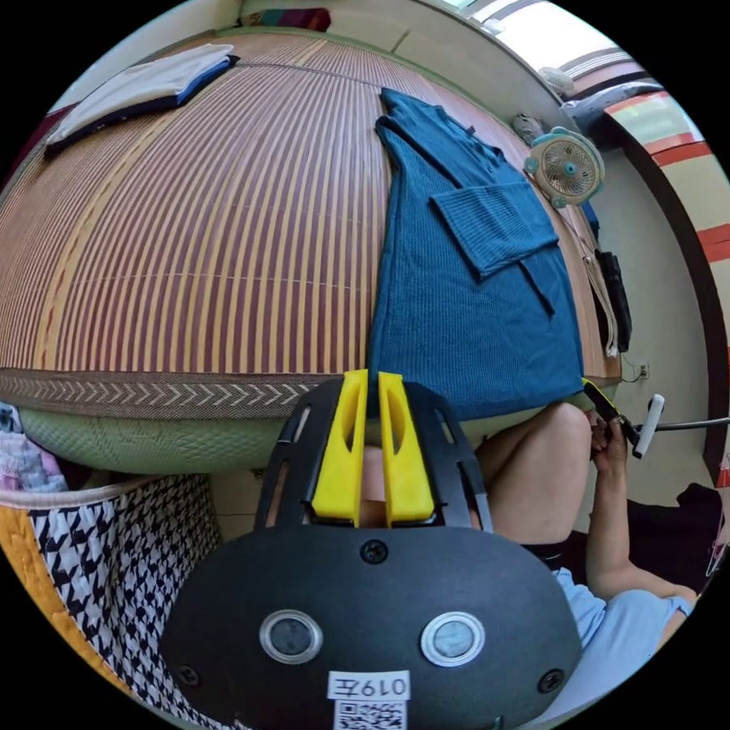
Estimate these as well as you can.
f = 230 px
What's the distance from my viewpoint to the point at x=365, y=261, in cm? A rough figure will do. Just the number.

23

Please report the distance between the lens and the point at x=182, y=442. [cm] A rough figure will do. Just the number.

16

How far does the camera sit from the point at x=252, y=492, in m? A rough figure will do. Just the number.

0.63

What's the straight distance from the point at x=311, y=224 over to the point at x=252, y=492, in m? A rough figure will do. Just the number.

0.77

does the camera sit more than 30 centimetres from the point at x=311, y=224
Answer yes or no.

no

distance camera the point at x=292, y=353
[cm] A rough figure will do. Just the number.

19

